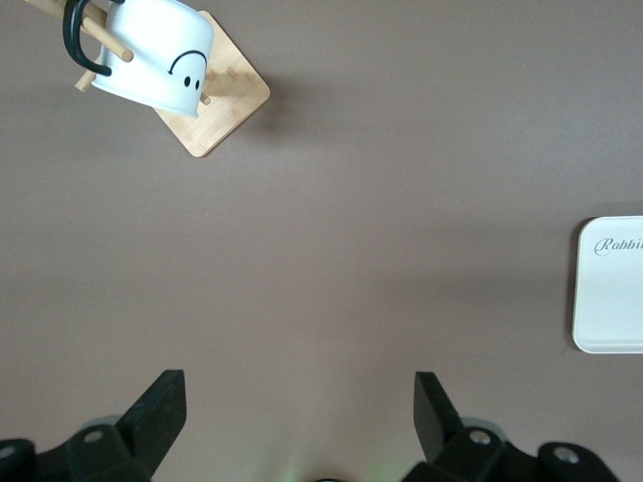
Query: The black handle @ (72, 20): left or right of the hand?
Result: left
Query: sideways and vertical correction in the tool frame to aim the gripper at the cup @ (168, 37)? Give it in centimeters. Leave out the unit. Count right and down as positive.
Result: -11.7, -21.6
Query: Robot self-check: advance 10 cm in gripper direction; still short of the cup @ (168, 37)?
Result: yes
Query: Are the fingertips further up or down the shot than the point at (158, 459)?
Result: up
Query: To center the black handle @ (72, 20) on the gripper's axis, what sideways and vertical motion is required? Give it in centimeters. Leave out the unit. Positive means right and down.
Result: -17.9, -21.9
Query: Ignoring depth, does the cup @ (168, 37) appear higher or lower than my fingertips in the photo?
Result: higher
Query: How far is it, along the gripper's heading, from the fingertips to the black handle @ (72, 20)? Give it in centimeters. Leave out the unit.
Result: 14.4
